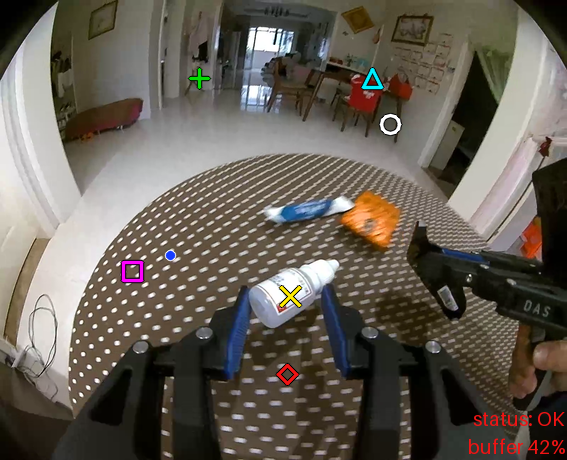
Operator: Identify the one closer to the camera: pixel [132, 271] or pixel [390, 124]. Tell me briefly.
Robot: Pixel [132, 271], I think.
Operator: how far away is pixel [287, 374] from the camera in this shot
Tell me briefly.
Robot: Somewhere near 12.2 centimetres.
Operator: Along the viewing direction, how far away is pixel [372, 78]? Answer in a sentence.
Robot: It's about 320.4 centimetres away.
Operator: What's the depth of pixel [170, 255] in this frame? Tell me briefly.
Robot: About 16.2 centimetres from the camera.
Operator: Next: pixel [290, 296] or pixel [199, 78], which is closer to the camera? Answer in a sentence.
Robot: The nearer one is pixel [290, 296].
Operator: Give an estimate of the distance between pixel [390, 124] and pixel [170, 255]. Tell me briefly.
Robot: About 385.6 centimetres apart.
